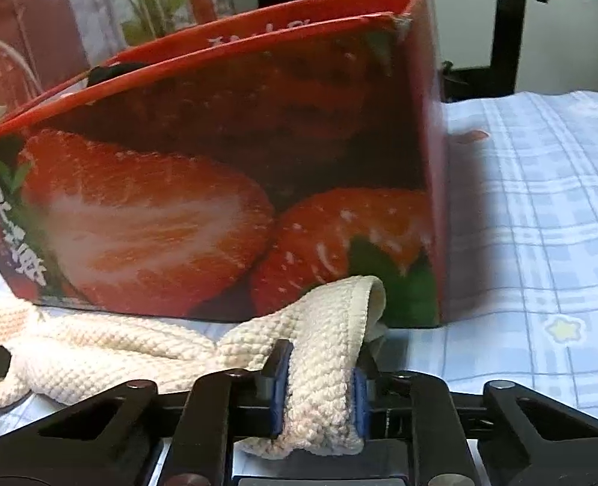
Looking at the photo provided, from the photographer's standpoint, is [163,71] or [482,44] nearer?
[163,71]

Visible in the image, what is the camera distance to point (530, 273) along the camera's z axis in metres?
0.19

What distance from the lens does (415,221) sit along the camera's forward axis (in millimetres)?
147

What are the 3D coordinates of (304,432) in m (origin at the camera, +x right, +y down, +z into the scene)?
(0.001, 0.047, 0.104)

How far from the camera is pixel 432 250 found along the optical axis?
15.4 centimetres

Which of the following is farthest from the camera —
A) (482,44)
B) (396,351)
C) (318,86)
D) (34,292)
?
(482,44)

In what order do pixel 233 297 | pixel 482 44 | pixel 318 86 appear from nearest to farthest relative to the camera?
pixel 318 86 → pixel 233 297 → pixel 482 44

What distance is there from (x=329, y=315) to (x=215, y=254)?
0.233 ft

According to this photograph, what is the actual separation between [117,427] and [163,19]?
924 mm

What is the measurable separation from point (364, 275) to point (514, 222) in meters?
0.11

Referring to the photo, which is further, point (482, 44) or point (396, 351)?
point (482, 44)

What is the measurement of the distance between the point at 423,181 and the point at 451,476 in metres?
0.10

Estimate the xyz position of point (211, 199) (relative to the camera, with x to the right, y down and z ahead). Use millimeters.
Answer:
(-33, -16, 167)

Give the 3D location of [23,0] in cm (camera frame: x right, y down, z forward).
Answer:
(-46.8, -40.6, 56.8)

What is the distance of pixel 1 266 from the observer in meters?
0.27

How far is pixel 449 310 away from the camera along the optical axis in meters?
0.18

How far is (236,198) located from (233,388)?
0.09 m

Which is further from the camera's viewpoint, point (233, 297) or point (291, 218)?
point (233, 297)

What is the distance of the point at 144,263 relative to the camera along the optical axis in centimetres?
20.3

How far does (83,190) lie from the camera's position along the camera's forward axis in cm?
18.8

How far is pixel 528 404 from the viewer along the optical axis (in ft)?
0.25

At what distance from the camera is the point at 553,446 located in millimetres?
59
